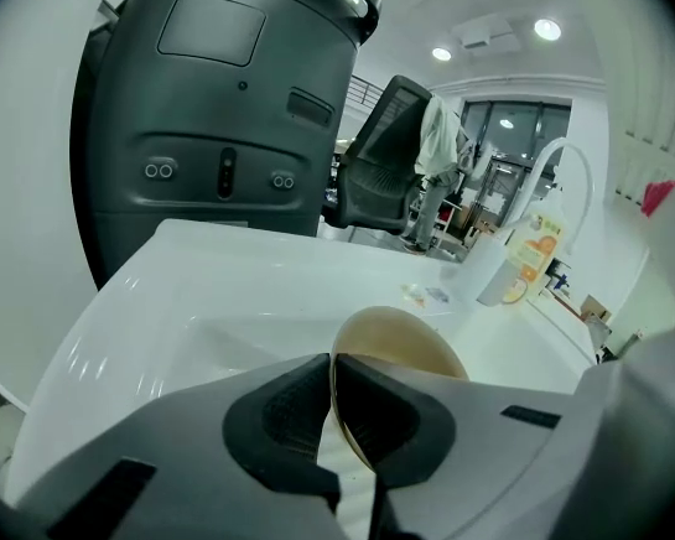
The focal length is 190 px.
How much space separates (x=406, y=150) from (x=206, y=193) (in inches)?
29.56

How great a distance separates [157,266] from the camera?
0.122 meters

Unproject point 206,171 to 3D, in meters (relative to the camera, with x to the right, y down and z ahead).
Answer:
(-0.225, -0.170, 0.257)

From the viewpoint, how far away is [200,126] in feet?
0.688

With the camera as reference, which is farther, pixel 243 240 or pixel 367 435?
pixel 243 240

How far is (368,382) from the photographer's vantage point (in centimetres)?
8.1

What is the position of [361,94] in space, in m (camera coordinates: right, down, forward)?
(0.686, -4.735, 3.903)

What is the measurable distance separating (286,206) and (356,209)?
39.7 cm

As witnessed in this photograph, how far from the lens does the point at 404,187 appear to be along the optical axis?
34.74 inches

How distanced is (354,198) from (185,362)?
74.2 cm

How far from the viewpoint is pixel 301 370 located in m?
0.088

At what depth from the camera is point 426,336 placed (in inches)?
5.71

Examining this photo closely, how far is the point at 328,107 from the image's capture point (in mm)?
329

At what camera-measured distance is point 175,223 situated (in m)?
0.164

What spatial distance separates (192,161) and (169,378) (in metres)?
0.324

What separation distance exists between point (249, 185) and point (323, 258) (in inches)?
9.26

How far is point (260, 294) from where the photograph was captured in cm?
15.2

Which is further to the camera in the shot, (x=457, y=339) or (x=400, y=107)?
(x=400, y=107)

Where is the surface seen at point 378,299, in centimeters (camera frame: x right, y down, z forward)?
(4.7, 3.4, 21.3)

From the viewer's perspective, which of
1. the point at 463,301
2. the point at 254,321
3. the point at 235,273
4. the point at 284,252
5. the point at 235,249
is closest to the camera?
the point at 254,321

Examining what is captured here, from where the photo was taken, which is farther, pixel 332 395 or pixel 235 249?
pixel 235 249

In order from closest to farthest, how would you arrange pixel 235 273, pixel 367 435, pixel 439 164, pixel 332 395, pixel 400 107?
pixel 367 435, pixel 332 395, pixel 235 273, pixel 400 107, pixel 439 164

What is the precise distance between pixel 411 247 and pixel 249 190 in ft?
7.429
